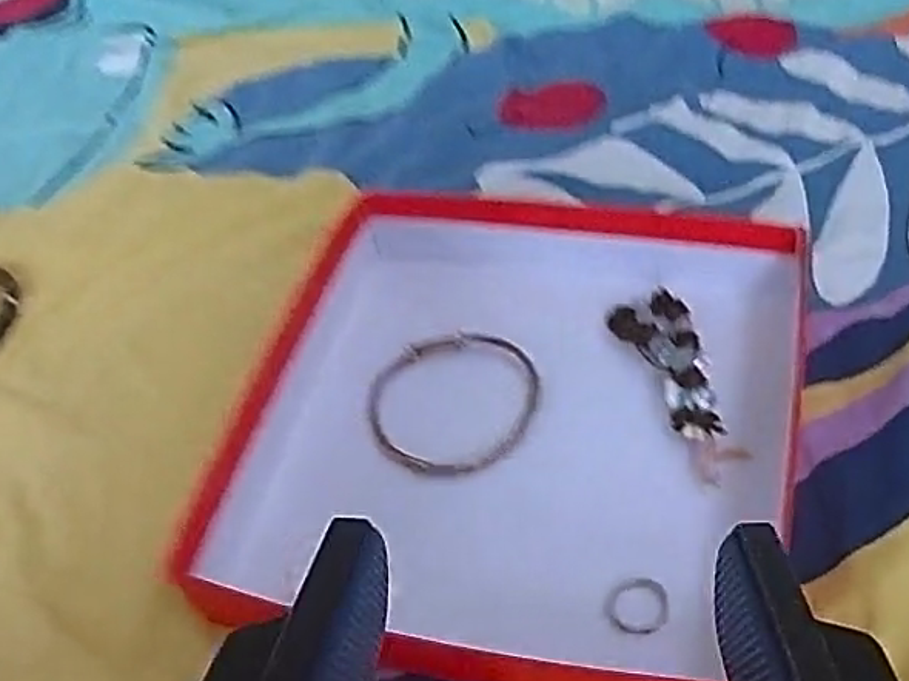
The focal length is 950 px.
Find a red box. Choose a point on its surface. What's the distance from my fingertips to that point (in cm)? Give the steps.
Where the fingertips would meet: at (558, 567), depth ~ 12.9 cm
Red box: at (530, 672), depth ~ 27.9 cm
Ahead = object depth - fingertip depth = 27.9 - 12.9 = 15.0 cm
Right of the fingertips ~ -0.7 cm
Down from the fingertips ~ 7.7 cm
Distance = sqrt(ahead**2 + right**2 + down**2) = sqrt(15.0**2 + (-0.7)**2 + 7.7**2) = 16.9 cm
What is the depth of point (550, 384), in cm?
39.4
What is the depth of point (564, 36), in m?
0.602
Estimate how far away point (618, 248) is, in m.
0.422
